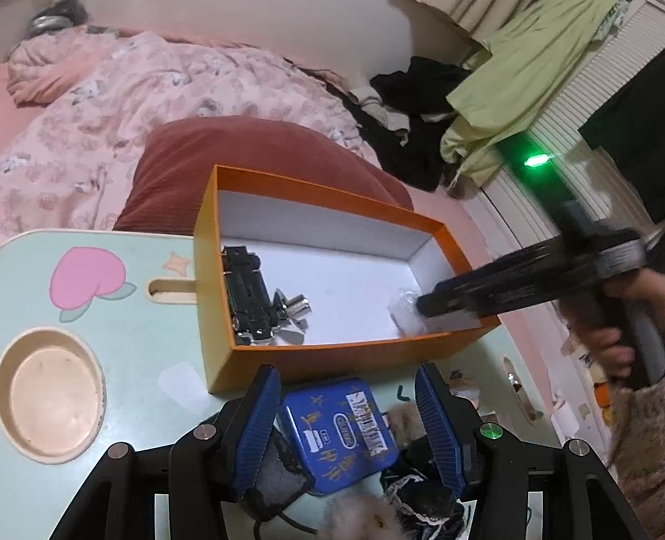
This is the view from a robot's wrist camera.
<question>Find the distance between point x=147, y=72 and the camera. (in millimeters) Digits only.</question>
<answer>414</answer>
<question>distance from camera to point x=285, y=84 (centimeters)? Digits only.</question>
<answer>80.1</answer>
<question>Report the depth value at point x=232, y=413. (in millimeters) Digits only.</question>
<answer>82</answer>
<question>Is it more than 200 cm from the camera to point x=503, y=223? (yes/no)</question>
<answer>no</answer>
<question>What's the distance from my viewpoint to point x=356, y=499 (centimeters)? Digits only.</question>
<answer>13.7</answer>
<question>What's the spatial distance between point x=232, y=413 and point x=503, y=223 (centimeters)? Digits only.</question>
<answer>116.2</answer>
